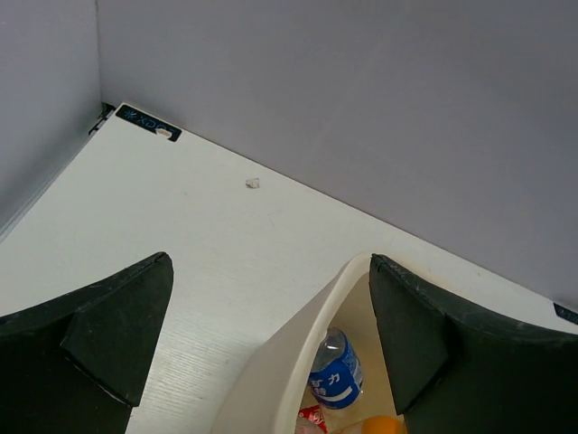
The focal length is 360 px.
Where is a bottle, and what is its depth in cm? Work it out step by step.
Pixel: (336, 377)
Edges: (327, 406), (349, 340)
Span in pixels = √((349 - 327)² + (406 - 340)²) = 70 px
Actual span ≈ 7.7 cm
Depth = focal length · actual span / span in pixels = 360 · 7.7 / 70 = 39.6 cm
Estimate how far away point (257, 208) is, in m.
0.61
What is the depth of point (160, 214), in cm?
53.9
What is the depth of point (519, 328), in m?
0.07
